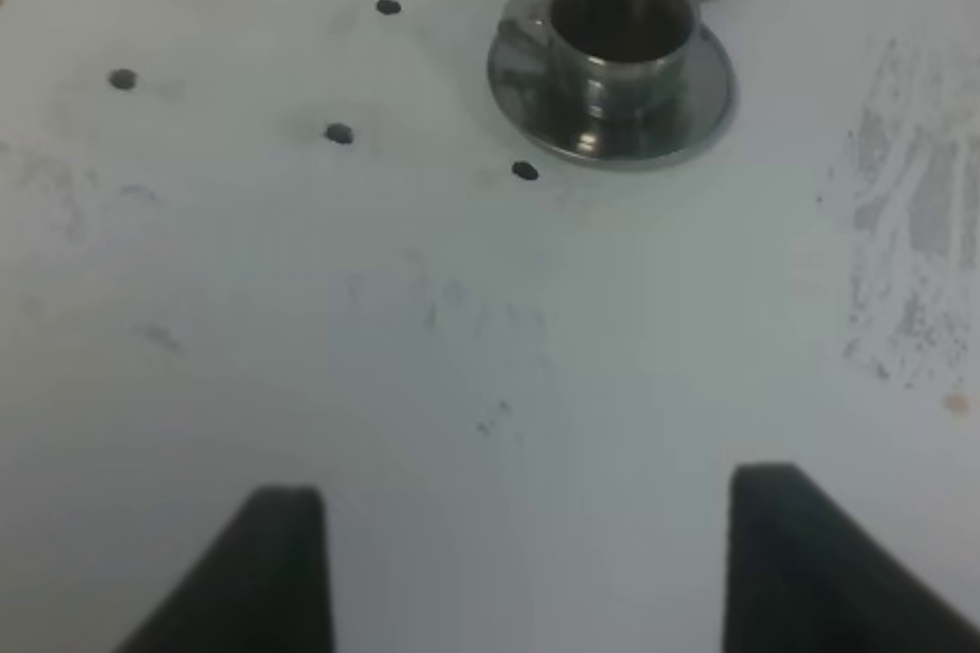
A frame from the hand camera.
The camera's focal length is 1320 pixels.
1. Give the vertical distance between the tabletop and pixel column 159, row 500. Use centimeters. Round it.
Approximately 0 cm.
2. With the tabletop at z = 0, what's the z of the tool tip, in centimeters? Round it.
Approximately 25 cm.
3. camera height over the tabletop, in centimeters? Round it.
Approximately 37 cm.
